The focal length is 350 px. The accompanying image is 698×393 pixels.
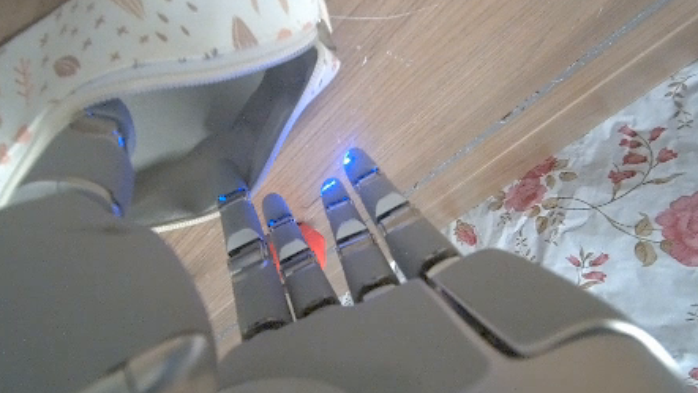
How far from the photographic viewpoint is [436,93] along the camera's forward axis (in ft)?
0.940

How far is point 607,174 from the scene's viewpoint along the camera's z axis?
54.8 centimetres

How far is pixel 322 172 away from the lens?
297 millimetres

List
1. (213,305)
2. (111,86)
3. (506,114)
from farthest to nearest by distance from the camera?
(213,305) > (506,114) > (111,86)

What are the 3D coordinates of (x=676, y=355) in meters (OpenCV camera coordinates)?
(0.396, 0.182, 0.465)

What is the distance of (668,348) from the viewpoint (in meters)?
0.470

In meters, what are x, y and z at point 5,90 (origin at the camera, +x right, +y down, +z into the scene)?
(-0.124, -0.035, 0.118)

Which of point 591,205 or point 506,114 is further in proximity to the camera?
point 591,205

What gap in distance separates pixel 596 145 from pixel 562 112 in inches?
6.42

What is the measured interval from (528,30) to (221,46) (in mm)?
241

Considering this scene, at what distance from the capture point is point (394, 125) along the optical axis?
0.957 ft

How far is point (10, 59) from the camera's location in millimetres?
117

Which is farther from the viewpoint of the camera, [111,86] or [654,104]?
[654,104]

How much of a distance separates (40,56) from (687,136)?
0.681m

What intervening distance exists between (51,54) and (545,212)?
614 mm

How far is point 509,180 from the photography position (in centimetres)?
60.2

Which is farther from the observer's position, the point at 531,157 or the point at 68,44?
the point at 531,157

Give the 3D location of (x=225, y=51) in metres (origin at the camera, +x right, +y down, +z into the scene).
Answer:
(-0.042, -0.045, 0.119)

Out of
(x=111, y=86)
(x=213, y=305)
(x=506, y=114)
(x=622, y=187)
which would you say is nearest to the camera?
(x=111, y=86)

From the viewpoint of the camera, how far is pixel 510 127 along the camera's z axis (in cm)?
41.4

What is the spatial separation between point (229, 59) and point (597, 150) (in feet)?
1.964

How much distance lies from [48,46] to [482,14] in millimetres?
228

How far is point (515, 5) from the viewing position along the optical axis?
0.813 ft
